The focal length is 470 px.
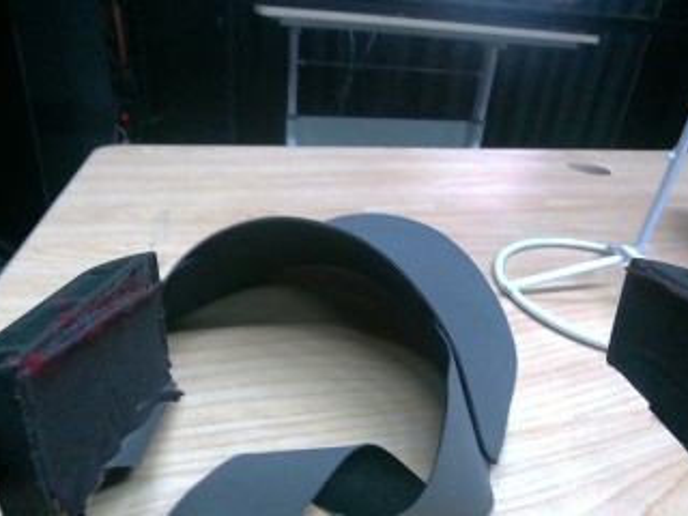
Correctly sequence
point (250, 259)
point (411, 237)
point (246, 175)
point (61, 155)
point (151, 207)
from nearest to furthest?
point (250, 259) < point (411, 237) < point (151, 207) < point (246, 175) < point (61, 155)

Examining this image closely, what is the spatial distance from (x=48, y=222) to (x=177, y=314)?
0.161 metres

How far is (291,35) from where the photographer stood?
1.513 meters

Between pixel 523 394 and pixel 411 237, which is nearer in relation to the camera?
pixel 523 394

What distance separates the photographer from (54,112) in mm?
1294

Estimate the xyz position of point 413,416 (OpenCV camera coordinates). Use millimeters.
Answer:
(29, 65, 191)

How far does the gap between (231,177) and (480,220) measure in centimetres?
22.6

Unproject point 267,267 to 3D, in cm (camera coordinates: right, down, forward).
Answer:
(-4.1, 0.5, 24.9)

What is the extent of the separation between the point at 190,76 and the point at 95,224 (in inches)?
59.49

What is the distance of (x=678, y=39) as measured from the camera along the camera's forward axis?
132.6 cm

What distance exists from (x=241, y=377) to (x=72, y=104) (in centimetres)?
139.2

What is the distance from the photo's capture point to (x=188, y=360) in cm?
21.1

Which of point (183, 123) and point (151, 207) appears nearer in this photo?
point (151, 207)

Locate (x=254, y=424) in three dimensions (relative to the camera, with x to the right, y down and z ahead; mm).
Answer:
(-35, 65, 181)

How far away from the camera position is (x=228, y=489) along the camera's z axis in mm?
140

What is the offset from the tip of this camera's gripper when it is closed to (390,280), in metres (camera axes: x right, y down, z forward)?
(0.008, 0.001, 0.070)

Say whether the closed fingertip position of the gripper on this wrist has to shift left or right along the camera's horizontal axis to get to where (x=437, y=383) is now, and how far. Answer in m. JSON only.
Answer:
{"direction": "right", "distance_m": 0.032}

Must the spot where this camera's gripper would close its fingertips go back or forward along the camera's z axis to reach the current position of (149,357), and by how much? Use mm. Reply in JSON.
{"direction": "back", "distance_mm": 30}

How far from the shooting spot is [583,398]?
0.206m

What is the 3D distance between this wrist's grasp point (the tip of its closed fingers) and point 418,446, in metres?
0.093

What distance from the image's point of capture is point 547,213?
1.340ft

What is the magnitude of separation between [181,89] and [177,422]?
175.8cm

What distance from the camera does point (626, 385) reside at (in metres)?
0.215

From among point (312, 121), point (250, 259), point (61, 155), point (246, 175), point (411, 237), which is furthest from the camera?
point (312, 121)

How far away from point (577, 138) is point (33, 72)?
2431mm

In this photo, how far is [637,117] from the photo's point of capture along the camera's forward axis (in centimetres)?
146.1

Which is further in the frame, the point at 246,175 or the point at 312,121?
the point at 312,121
